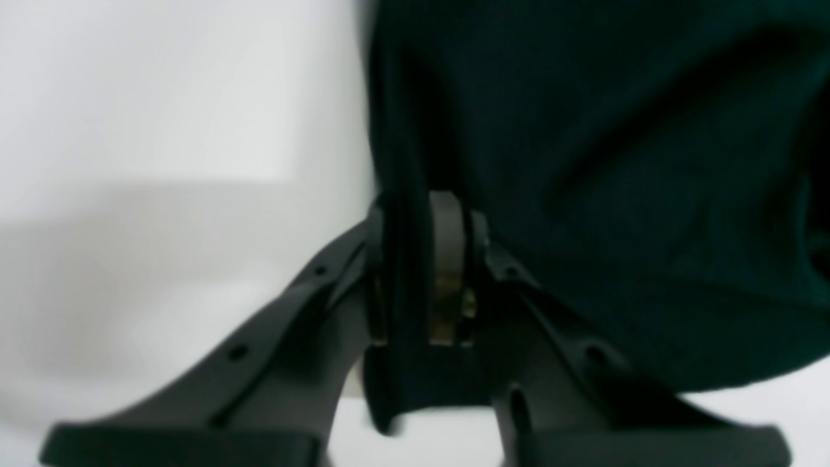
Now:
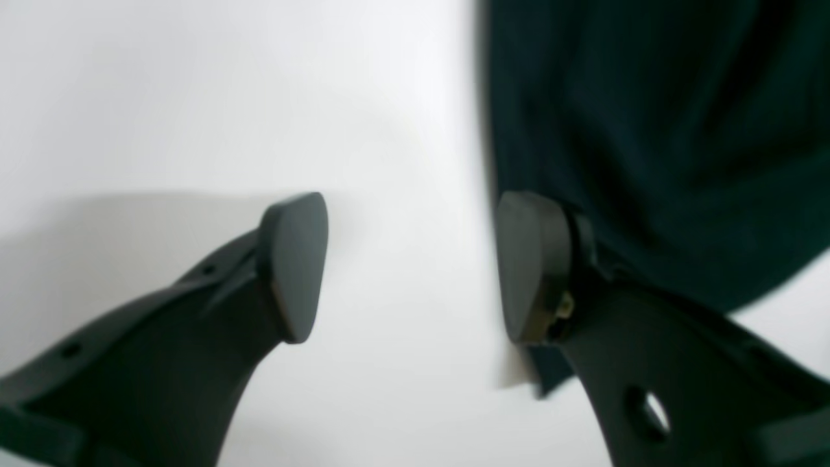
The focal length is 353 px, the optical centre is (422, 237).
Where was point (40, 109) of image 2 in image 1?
[272, 176]
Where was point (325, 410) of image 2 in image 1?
[437, 447]
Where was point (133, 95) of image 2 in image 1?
[342, 172]
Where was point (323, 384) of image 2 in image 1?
[440, 422]
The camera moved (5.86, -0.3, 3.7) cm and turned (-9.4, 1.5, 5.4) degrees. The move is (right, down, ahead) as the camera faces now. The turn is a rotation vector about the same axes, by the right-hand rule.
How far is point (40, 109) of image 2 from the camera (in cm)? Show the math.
Same point in image 1: (272, 176)
Lens distortion: too large to triangulate
Depth by eye ≈ 12.5 cm
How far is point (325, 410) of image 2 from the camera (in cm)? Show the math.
Same point in image 1: (437, 447)
Lens distortion: small
Corrected for the turn = (437, 447) rotated by (9.4, -1.5, -5.4) degrees = (443, 373)
Parallax in x = 443 − 325 = 118 px
Pixels from centre = 443 − 422 = 21 px
Depth = (focal length × move right − pixels from centre × move ahead) / parallax = (353 × 5.86 − 21 × 3.7) / 118 = (2068.58 − 77.7) / 118 = 1990.88 / 118 = 16.9 cm
